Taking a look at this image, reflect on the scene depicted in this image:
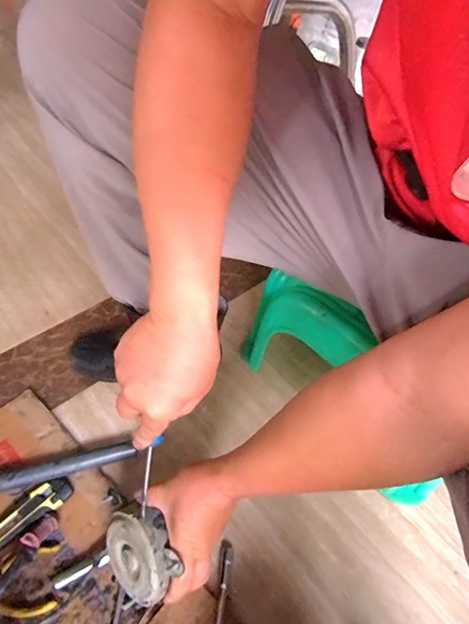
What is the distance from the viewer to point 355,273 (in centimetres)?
32.8

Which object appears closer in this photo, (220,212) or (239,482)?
(220,212)

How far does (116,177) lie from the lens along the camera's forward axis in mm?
367

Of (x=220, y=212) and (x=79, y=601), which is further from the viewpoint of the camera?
(x=79, y=601)

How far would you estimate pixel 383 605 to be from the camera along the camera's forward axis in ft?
1.60

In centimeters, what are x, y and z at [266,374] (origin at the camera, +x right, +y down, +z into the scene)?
(5.5, 10.8, 66.4)

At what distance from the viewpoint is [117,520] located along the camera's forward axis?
44.0 centimetres

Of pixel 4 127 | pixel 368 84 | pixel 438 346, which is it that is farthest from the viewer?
pixel 4 127

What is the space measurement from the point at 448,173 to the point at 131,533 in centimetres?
44.1

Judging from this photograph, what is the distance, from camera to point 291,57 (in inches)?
14.49

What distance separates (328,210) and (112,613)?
51.5 cm

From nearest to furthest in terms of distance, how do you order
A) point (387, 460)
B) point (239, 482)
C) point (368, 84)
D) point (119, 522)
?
point (387, 460) < point (368, 84) < point (239, 482) < point (119, 522)

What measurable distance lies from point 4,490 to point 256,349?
40.6 centimetres

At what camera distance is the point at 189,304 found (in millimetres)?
302

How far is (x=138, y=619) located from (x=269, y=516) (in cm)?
19.7

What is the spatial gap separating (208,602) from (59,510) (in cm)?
22.6

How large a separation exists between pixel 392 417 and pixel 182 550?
0.28 metres

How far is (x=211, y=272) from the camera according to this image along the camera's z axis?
303mm

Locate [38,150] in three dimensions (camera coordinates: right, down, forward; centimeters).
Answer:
(-56.4, -46.5, 110.9)

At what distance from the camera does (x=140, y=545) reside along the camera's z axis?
0.41 metres

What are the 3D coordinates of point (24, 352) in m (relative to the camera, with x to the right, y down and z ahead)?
(-0.367, 0.071, 0.676)

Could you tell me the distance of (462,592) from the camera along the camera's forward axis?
0.49 metres

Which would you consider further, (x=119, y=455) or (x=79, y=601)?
(x=119, y=455)
